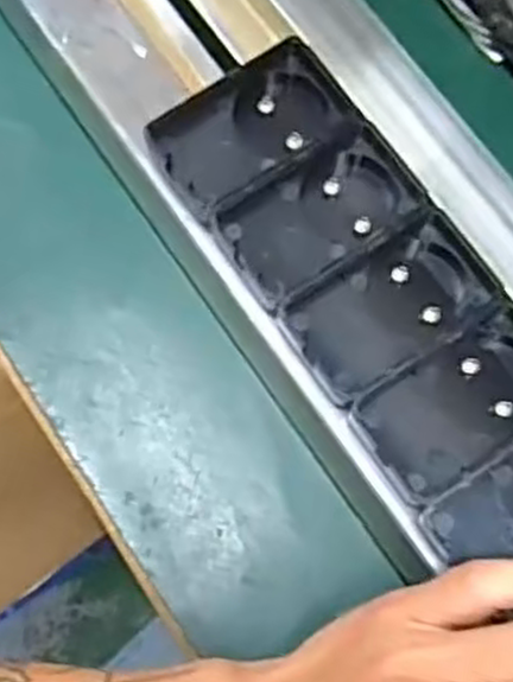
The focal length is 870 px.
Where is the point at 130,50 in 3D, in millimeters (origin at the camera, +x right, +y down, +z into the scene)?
(-50, -115, 349)

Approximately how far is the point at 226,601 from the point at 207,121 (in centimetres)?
19.2

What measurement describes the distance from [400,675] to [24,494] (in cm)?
27.1

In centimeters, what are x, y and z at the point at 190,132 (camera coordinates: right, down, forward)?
(-2.5, -7.9, 33.1)

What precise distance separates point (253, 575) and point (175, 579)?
0.106 ft

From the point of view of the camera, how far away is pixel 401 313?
331 mm

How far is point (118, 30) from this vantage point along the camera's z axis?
1.154 ft

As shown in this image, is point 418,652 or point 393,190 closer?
point 418,652

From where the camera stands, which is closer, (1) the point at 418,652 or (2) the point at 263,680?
(1) the point at 418,652

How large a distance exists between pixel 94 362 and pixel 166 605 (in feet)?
0.366

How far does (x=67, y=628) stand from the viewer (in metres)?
1.041

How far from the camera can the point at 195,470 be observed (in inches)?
14.38

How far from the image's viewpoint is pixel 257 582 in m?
0.355

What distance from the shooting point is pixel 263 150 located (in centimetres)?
34.0

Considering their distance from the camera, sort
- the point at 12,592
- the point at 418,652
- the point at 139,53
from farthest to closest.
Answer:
the point at 12,592, the point at 139,53, the point at 418,652

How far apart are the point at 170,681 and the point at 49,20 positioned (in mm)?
260

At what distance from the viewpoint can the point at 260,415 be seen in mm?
373

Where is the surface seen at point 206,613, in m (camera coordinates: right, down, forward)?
(-0.021, 0.112, 0.352)

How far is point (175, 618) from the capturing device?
35.1cm

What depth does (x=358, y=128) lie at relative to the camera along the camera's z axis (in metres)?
0.330

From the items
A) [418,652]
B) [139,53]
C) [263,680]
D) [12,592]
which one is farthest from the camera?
[12,592]

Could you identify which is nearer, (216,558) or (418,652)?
(418,652)

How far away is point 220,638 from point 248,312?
0.135 meters
